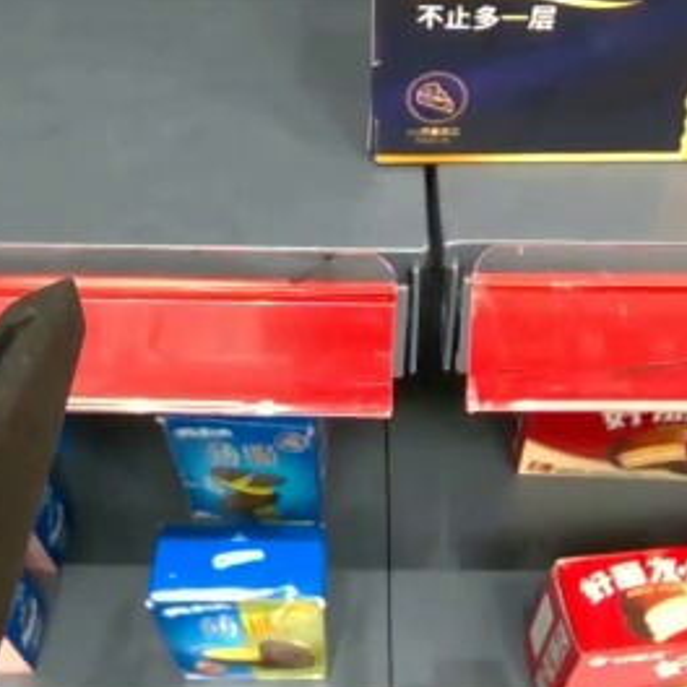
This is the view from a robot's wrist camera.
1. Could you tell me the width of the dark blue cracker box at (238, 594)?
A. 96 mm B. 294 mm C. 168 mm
A
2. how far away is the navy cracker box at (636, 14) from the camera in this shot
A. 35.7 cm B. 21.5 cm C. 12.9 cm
B
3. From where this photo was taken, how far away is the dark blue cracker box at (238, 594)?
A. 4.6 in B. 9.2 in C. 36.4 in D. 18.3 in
D
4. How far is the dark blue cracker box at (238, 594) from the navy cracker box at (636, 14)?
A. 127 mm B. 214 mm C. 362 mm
C
